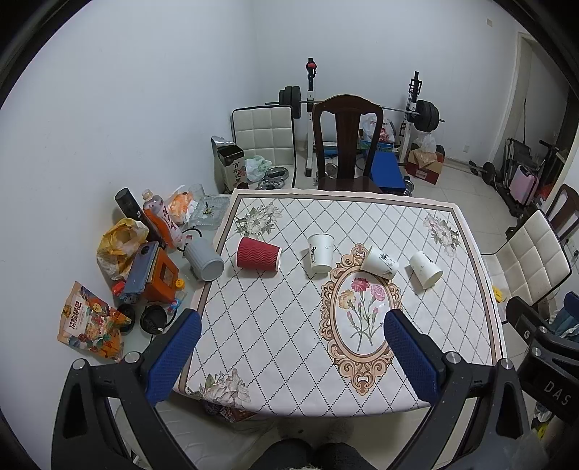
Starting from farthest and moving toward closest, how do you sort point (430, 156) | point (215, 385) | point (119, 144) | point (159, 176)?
point (430, 156) → point (159, 176) → point (119, 144) → point (215, 385)

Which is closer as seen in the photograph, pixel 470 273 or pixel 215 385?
pixel 215 385

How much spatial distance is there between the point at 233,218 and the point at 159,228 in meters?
0.261

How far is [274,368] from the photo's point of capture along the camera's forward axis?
451 mm

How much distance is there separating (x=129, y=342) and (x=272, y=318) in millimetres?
447

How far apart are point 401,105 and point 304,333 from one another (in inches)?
95.64

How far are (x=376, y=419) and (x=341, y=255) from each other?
961 mm

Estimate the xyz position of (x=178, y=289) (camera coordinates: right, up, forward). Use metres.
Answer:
(-0.335, -0.134, 0.589)

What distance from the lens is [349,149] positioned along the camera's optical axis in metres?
1.248

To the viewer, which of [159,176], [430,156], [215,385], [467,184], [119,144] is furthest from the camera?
[467,184]

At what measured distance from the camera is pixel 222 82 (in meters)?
1.043

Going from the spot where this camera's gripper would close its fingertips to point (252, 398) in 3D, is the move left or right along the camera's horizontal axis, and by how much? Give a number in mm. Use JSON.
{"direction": "left", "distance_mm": 88}

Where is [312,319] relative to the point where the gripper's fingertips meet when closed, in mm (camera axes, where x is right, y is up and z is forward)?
(52, -150, 391)

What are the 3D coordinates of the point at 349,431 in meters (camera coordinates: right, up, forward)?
(0.300, -0.962, 0.807)

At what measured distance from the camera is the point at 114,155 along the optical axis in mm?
472

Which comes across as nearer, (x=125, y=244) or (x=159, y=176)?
(x=125, y=244)

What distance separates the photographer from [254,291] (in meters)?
0.579

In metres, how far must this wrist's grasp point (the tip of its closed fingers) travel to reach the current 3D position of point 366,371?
0.430

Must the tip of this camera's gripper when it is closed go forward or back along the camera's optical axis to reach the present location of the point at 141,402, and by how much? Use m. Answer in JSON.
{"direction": "back", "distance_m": 0.085}

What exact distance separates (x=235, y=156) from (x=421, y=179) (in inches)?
77.29

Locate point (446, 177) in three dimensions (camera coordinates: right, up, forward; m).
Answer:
(1.850, 0.802, 2.093)

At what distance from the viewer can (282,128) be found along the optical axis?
1.320 meters

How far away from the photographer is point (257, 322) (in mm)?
526

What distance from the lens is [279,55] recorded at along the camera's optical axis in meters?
1.542

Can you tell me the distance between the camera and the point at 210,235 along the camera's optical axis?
71.6 cm

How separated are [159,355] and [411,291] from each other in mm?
617

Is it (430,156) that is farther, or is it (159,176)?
(430,156)
